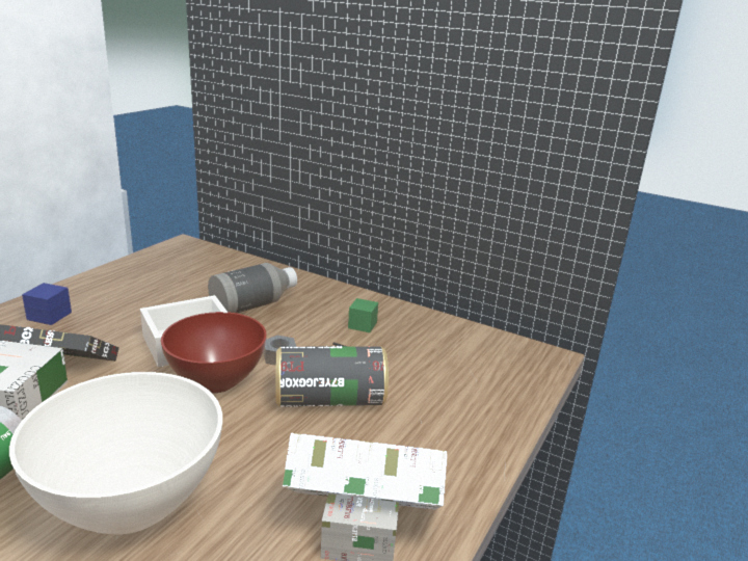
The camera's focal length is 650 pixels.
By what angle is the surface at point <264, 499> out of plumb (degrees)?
90°

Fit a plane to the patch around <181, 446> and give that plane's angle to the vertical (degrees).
35°

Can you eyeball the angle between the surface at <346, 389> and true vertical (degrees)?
7°

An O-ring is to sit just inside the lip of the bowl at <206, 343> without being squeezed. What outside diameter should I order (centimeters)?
11.2cm

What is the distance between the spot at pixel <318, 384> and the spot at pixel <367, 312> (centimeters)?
20.4cm

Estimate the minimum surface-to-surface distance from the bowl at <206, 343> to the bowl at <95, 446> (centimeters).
5.9cm

